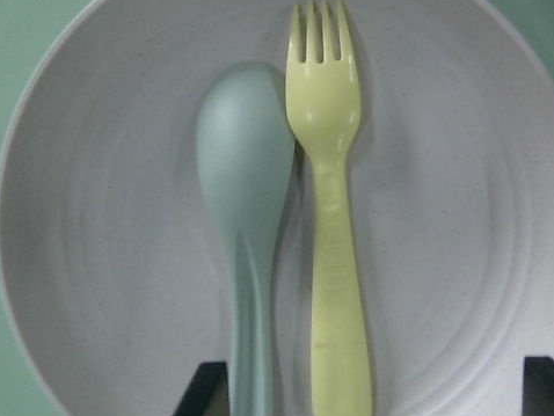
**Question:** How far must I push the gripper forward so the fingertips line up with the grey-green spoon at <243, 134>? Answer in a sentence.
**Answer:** The fingertips would draw even with the grey-green spoon at <243, 134> after a forward move of 3.7 cm.

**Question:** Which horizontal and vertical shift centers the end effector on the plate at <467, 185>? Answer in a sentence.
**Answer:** Pointing the fingers straight at the plate at <467, 185> calls for a shift of 3.9 cm to the right and 5.2 cm up.

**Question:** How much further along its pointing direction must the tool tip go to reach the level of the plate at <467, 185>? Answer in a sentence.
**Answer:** In the pointing direction, the distance still to close between the jaws and the plate at <467, 185> is 5.0 cm.

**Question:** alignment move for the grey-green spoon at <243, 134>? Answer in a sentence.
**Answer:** You point straight at the grey-green spoon at <243, 134> after moving 4.4 cm to the left and 7.1 cm up.

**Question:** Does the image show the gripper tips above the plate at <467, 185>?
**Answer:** No.

